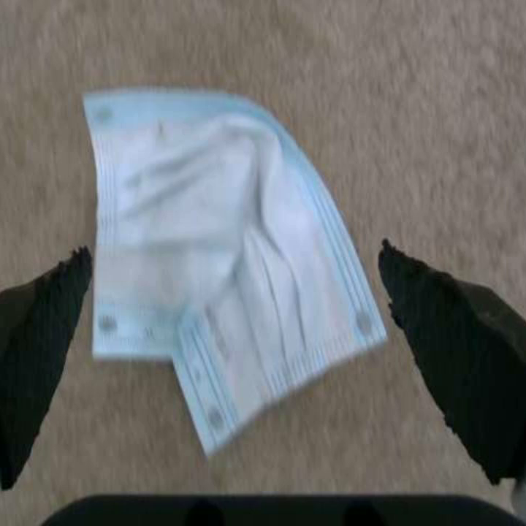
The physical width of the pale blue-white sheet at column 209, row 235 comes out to 10.1 cm.
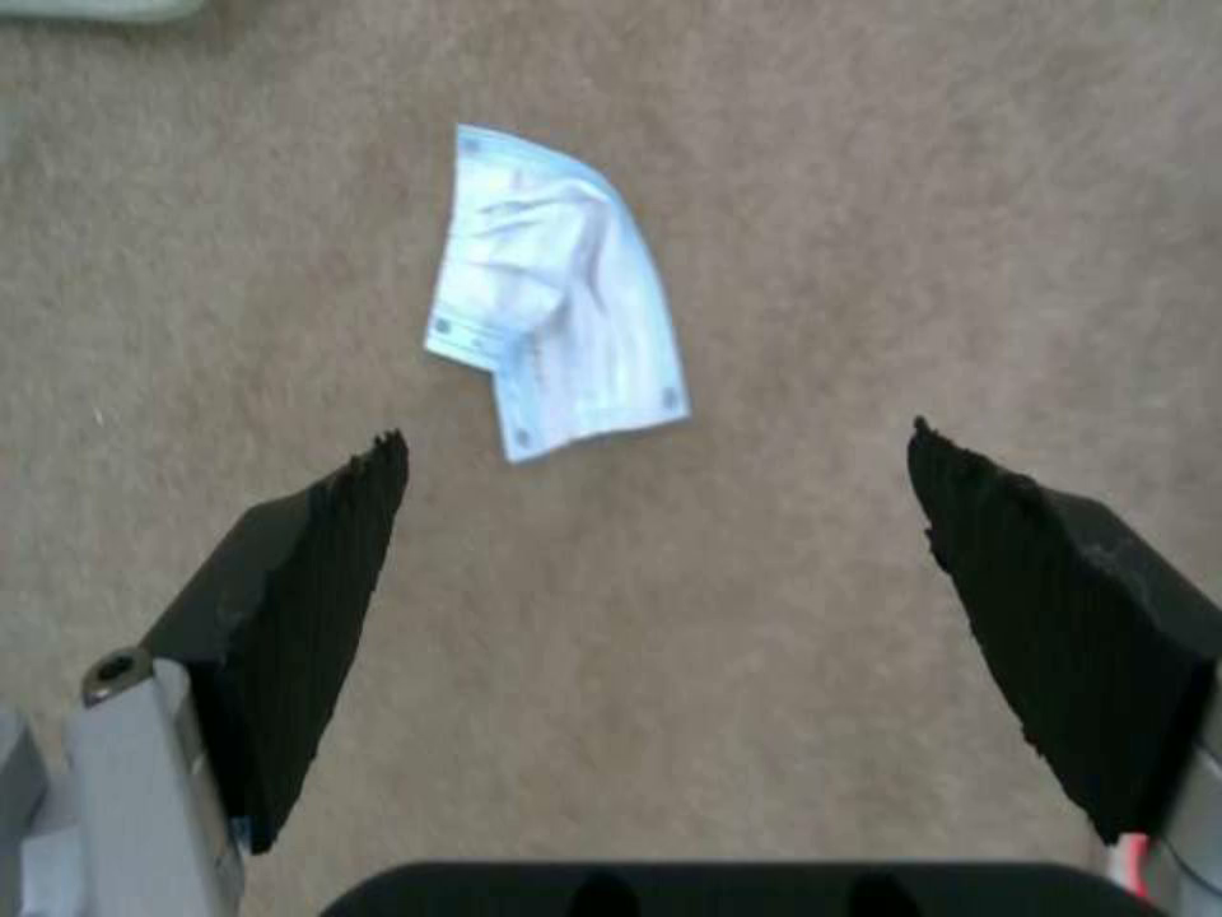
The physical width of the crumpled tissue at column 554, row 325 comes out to 10.7 cm.
